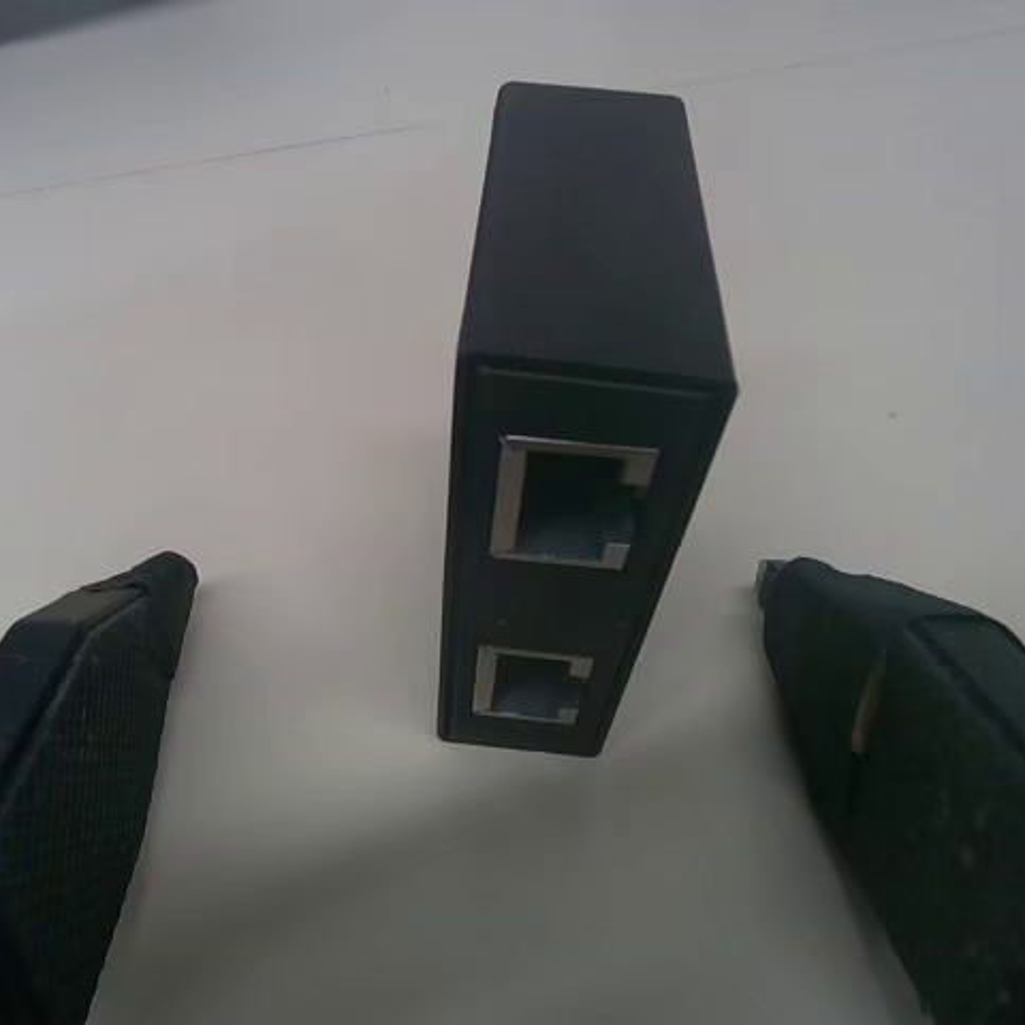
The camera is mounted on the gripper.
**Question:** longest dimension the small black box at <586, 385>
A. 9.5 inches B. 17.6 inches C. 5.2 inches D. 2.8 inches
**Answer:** D

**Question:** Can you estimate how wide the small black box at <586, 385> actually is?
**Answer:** 0.8 inches

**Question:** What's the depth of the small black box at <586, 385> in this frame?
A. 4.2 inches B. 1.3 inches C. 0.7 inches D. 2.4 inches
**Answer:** D

